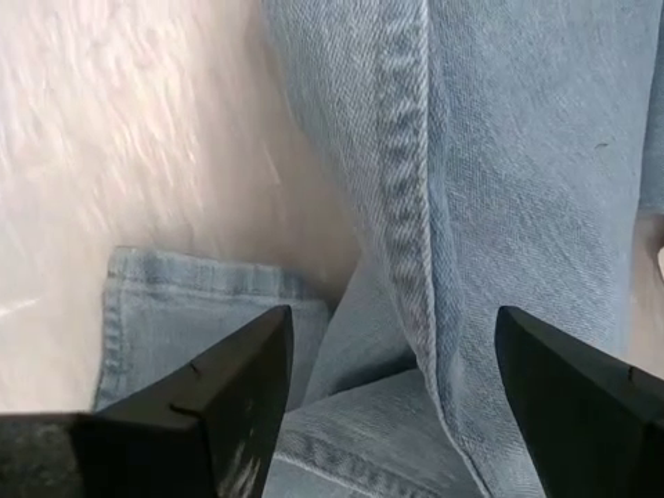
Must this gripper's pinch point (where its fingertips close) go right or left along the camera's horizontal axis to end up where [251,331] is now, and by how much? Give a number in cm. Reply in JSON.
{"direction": "left", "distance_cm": 3.2}

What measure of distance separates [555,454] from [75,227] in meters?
0.203

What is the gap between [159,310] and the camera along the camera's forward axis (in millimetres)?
210

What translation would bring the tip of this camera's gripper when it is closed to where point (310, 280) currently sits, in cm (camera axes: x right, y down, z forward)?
(-2.6, -0.4, 11.1)

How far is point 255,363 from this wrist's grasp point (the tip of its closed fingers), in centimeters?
4.2

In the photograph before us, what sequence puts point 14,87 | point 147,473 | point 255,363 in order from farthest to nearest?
point 14,87 → point 255,363 → point 147,473

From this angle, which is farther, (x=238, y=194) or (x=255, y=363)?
(x=238, y=194)

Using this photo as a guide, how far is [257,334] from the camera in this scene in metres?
0.087

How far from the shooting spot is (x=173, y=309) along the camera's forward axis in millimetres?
211

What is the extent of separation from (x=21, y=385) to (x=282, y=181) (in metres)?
0.147

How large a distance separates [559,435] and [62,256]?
205mm

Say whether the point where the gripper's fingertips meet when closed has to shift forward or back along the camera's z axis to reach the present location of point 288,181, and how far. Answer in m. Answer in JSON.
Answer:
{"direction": "forward", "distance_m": 0.106}

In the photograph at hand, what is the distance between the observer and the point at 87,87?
199mm

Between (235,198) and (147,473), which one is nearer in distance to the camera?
(147,473)

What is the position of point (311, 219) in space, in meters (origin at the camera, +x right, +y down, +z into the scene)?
(-0.009, -0.014, 0.217)

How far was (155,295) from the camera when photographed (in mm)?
210

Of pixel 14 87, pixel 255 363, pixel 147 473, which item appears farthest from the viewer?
pixel 14 87

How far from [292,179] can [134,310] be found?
0.094 metres

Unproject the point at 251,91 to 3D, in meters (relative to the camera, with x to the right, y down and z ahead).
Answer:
(-0.037, -0.072, 0.209)

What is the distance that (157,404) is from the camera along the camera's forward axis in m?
0.061

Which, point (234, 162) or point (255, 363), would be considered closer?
point (255, 363)

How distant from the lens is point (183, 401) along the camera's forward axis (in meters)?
0.062

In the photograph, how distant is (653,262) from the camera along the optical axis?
0.813 feet

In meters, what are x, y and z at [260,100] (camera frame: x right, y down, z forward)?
(-0.033, -0.069, 0.210)

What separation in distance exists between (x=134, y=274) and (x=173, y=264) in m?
0.017

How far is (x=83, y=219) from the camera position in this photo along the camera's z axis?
20.3 cm

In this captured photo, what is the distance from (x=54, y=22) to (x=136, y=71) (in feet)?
0.120
